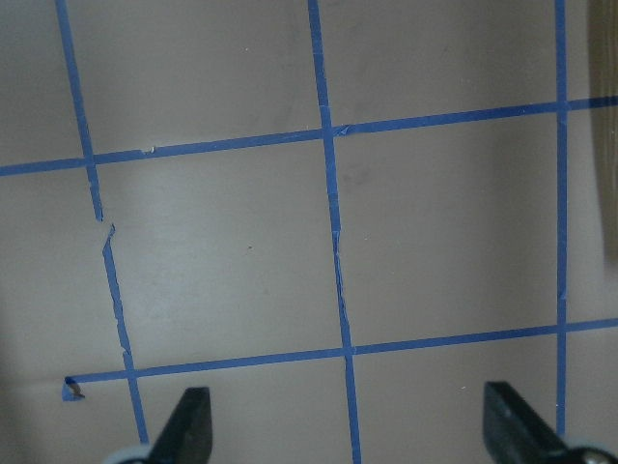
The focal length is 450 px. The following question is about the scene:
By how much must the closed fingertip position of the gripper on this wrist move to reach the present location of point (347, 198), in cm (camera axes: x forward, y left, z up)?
(30.7, -2.3, 9.2)

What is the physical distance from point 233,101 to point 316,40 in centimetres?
10.1

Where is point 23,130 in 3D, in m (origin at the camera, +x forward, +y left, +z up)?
(0.452, 0.296, 0.101)

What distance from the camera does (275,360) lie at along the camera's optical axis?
502 millimetres

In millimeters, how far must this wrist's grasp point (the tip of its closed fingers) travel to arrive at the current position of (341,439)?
408

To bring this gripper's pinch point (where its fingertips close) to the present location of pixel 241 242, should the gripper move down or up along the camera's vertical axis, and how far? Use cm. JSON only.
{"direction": "up", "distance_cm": 4.6}

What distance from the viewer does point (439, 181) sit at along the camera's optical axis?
46.3 cm

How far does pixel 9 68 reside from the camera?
17.36 inches

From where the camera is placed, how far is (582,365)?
506 mm

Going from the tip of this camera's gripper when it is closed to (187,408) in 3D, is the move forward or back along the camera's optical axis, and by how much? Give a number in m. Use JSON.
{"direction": "back", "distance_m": 0.031}

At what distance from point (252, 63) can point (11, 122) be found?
0.831ft

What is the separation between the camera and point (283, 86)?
444mm

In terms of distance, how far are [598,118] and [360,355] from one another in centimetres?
35.1

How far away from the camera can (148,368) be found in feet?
1.650

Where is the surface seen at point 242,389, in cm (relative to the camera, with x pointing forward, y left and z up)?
(50.8, 8.2, -18.2)

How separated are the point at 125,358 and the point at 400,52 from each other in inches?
17.30

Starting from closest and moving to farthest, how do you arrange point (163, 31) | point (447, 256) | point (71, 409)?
point (163, 31), point (447, 256), point (71, 409)

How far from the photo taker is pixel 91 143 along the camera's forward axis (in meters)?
0.454

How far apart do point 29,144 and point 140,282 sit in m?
0.180

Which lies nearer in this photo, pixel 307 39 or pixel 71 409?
pixel 307 39

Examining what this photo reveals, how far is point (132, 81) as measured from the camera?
44.3 cm

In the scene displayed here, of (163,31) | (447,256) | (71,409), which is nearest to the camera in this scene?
(163,31)

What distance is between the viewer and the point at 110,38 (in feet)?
1.428

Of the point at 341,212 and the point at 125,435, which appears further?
the point at 125,435

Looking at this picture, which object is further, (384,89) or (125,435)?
(125,435)

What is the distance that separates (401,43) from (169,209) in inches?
11.33

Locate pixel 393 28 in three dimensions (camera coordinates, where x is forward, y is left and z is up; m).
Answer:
(0.434, -0.077, 0.195)
